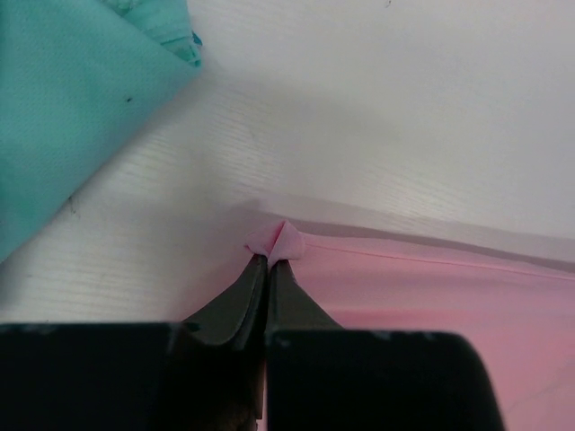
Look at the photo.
Prompt: How far away from the viewer does the spot at pixel x=519, y=162 sit? Use millimeters. A rough figure will do.
Response: 215

Prompt: How far is the spot at pixel x=169, y=296 from where the picture was taken? Use millimeters. A rough figure will do.
Response: 177

Prompt: Report the depth value at the spot at pixel x=68, y=162. Use millimeters. A rough figure will do.
Response: 123

Prompt: Straight-line distance, the spot at pixel x=363, y=180 to the spot at pixel x=68, y=162? Use millimeters. A rough figure will do.
Response: 136

Prompt: How far apart are the spot at pixel x=519, y=162 and the spot at pixel x=245, y=44 in real space, point to point? Use millimeters. A rough figure will do.
Response: 177

